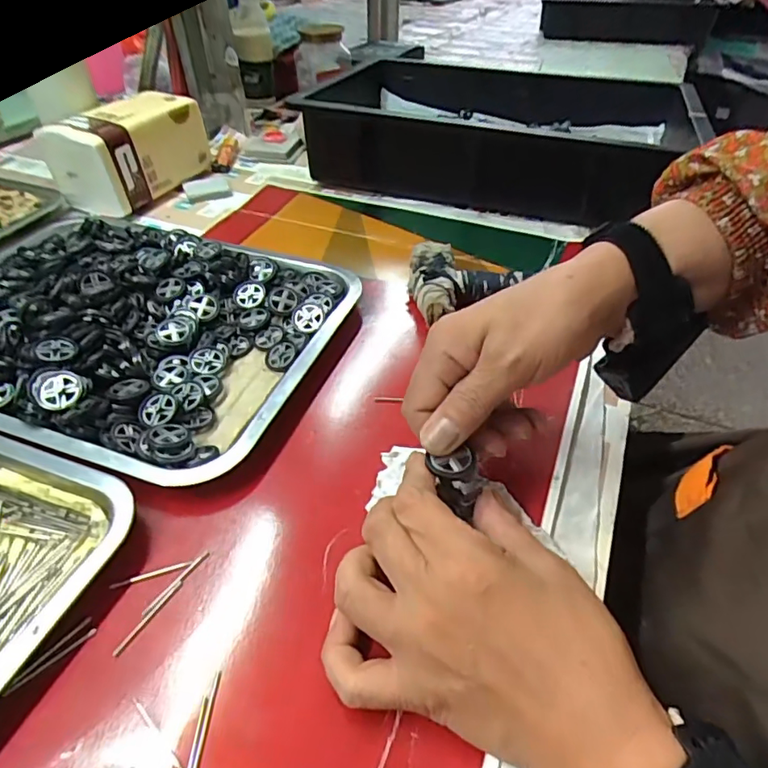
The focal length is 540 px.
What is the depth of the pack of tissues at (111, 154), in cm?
59.0
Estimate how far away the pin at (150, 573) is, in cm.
29.9
